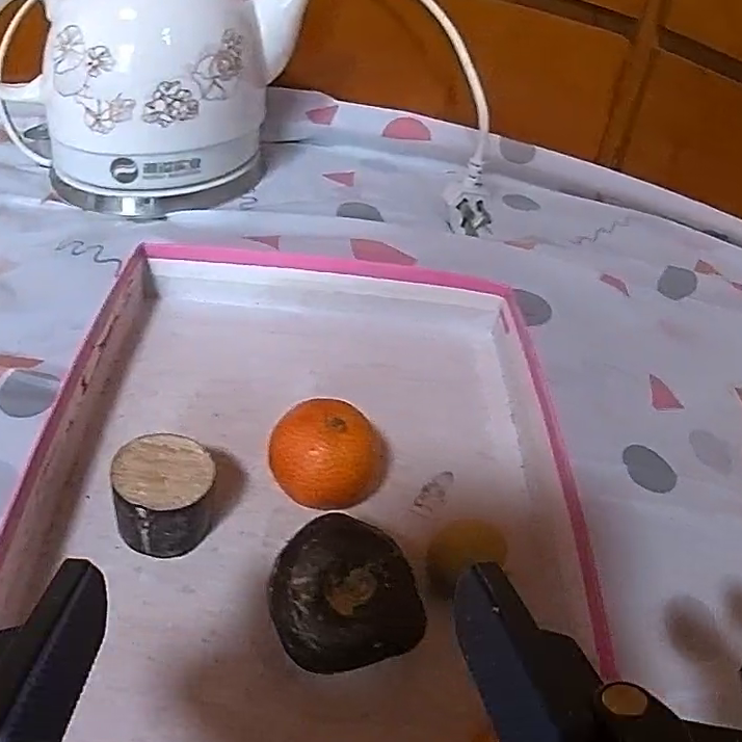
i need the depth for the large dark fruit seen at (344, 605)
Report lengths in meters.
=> Looks like 0.178 m.
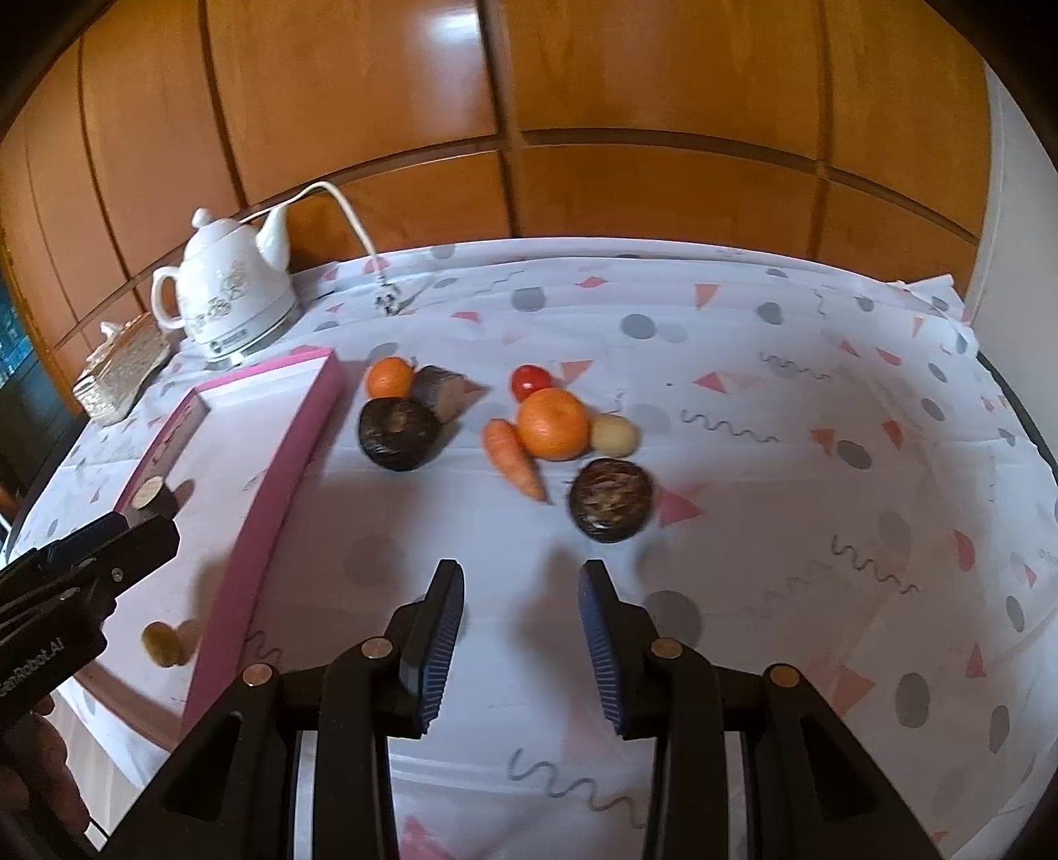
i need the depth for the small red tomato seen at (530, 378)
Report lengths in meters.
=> Looks like 0.254 m.
